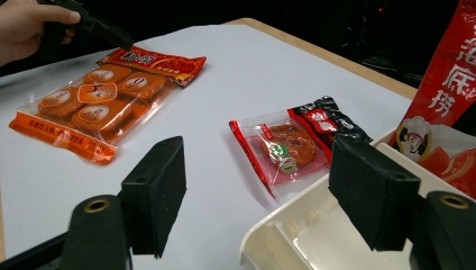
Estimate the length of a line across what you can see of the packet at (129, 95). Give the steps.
Real size ≈ 25.9 cm
Edges: (49, 143), (192, 58)
Apparent size = √((192 - 49)² + (143 - 58)²) = 166 px
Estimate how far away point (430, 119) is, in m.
0.20
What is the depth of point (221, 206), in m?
0.24
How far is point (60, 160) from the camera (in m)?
0.29
